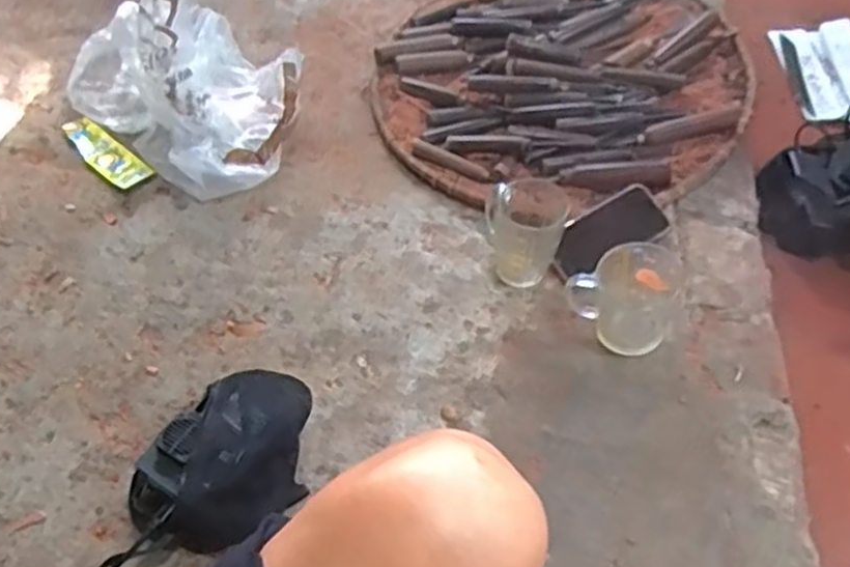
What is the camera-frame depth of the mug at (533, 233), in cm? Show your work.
Opposite edges: (529, 177), (529, 289)
Actual size across the line of sight ≈ 13.6 cm
Size in the image = 289 - 177 = 112 px
Focal length ≈ 750 px
Depth = focal length × actual size / size in the image = 750 × 13.6 / 112 = 91.1 cm
